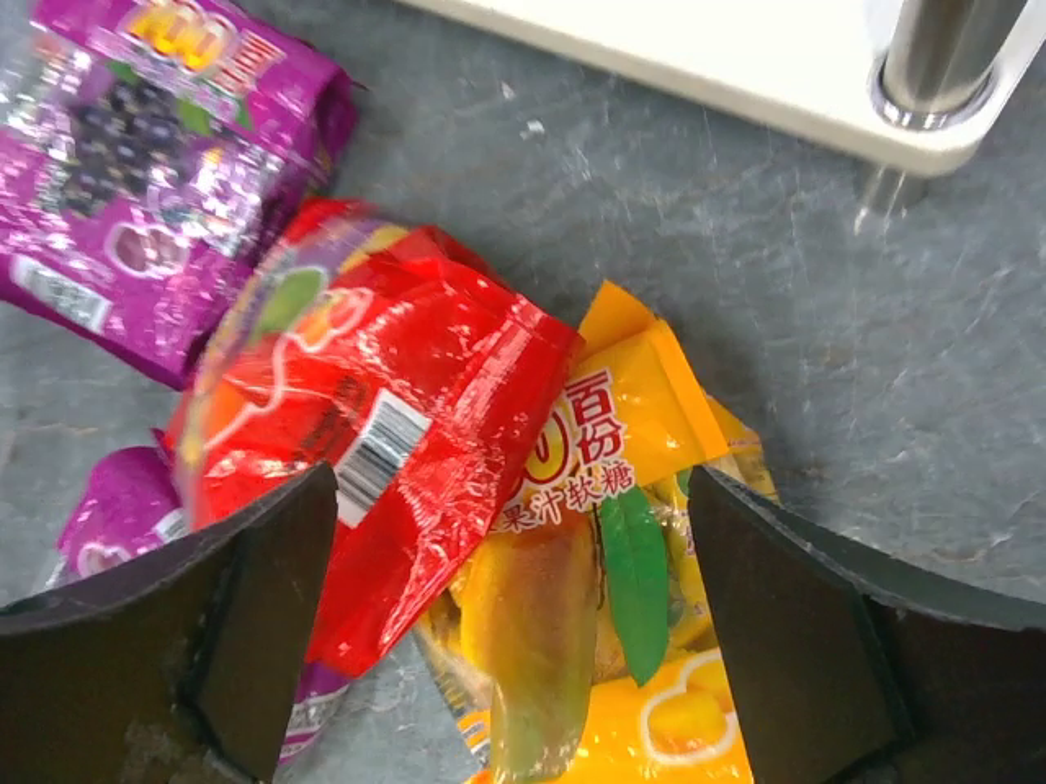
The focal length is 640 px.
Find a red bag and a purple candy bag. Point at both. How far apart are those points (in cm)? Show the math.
Red bag: at (412, 374), depth ~ 18.8 cm
Purple candy bag: at (169, 126), depth ~ 27.3 cm
Difference across the image ~ 16.3 cm
Depth difference = 27.3 - 18.8 = 8.5 cm
Distance = sqrt(difference across the image**2 + depth difference**2) = sqrt(16.3**2 + 8.5**2) = 18.4 cm
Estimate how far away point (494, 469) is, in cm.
19.1
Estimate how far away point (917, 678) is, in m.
0.065
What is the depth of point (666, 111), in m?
0.270
